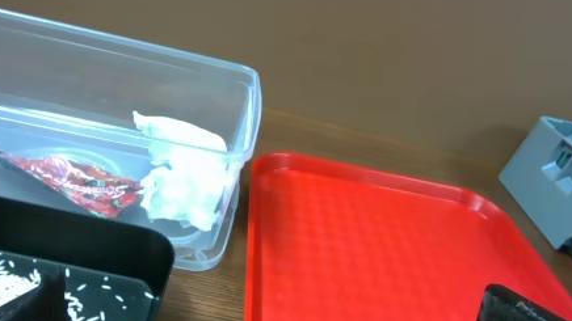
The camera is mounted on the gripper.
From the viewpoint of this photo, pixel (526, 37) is 0.568 metres away.
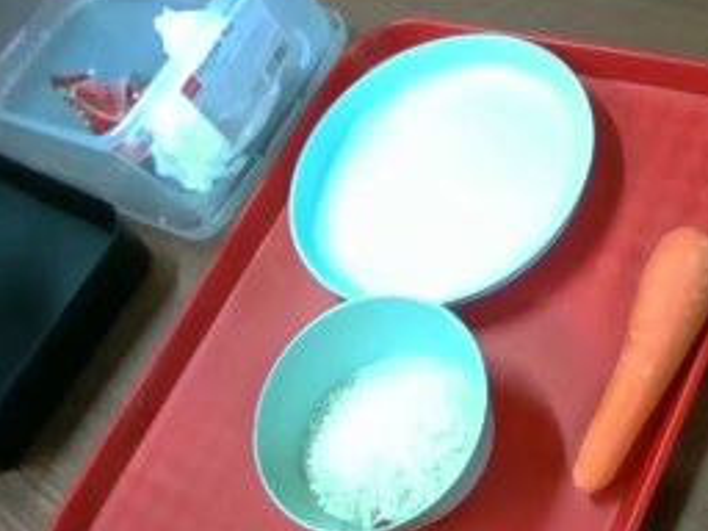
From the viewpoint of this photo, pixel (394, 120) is 0.558 metres away.
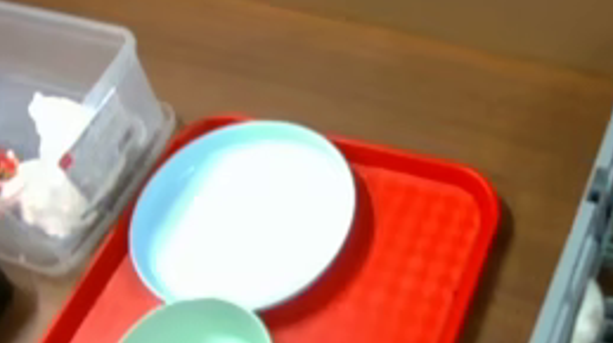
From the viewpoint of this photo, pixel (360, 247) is 0.603 metres away.
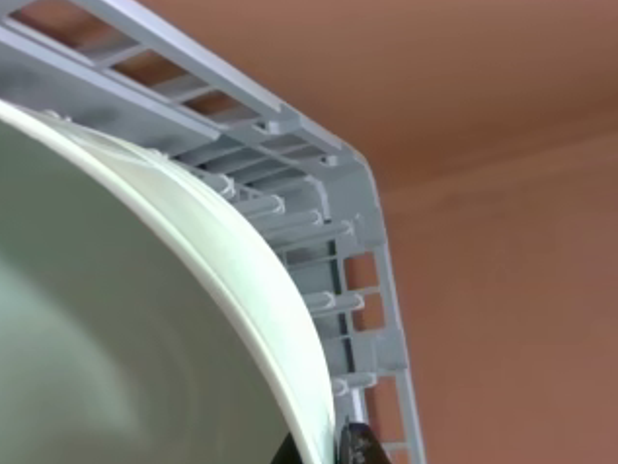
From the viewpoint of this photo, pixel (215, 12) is 0.321 metres away.
